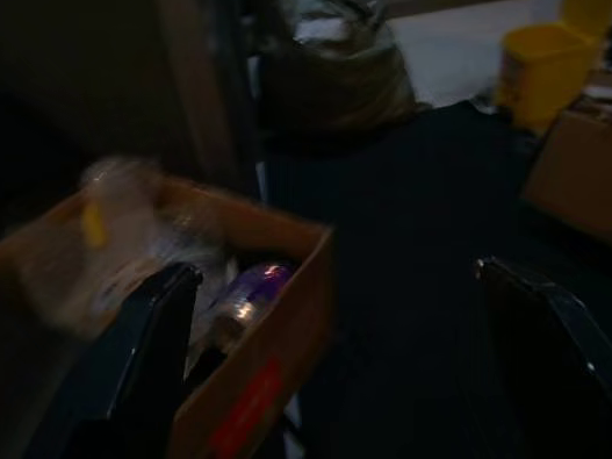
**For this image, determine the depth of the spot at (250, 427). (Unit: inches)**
18.1 inches.

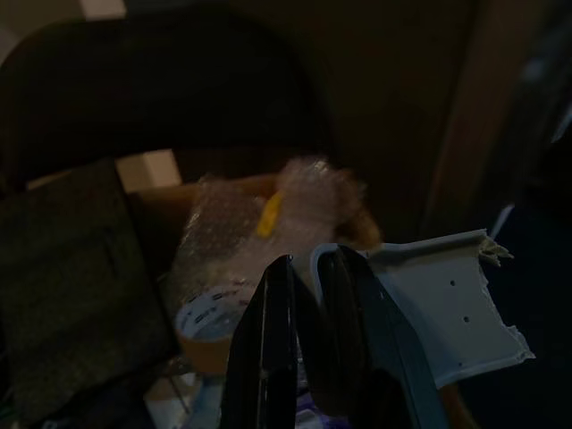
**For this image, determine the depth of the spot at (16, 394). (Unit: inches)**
11.2 inches.

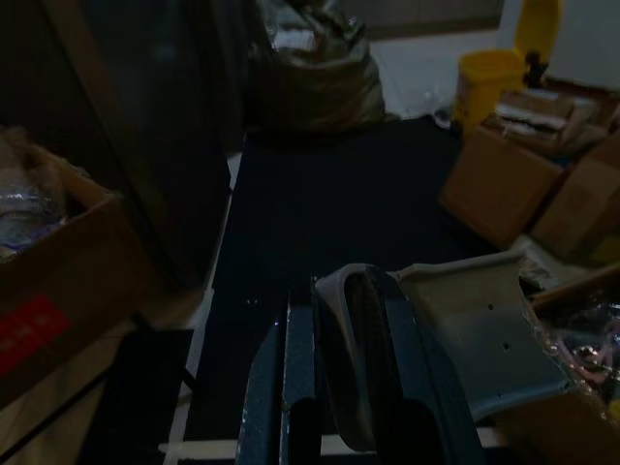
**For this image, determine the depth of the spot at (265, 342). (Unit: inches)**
3.2 inches.

